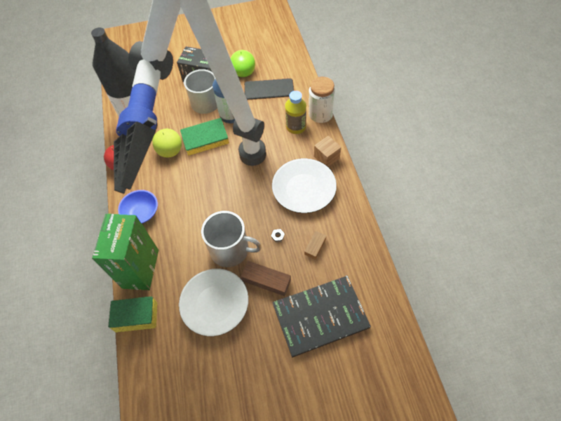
camera to the surface at (x=546, y=184) distance pls
a. 39.9in b. 73.8in
Answer: b
how far away is the surface at (x=242, y=47) from the camera in this shot
a. 27.3in b. 108.7in c. 13.7in d. 54.5in
Answer: d
What's the camera's distance to the jar at (x=321, y=99)?
a. 44.8in b. 65.6in
Answer: a
Identify whichever of the block at (x=266, y=278) and the plate at (x=303, y=185) lies farther from the camera.
a. the block b. the plate
Answer: b
From where the camera sits, does the surface at (x=86, y=342) lie nearer than the surface at (x=216, y=259)?
a. No b. Yes
Answer: a
How far is the surface at (x=240, y=298) from me, looking through this camera?
a. 38.0in b. 69.0in c. 21.0in
Answer: a
What's the depth to the bowl at (x=139, y=205)?
a. 352.6in b. 87.4in c. 175.5in d. 43.5in
Answer: d
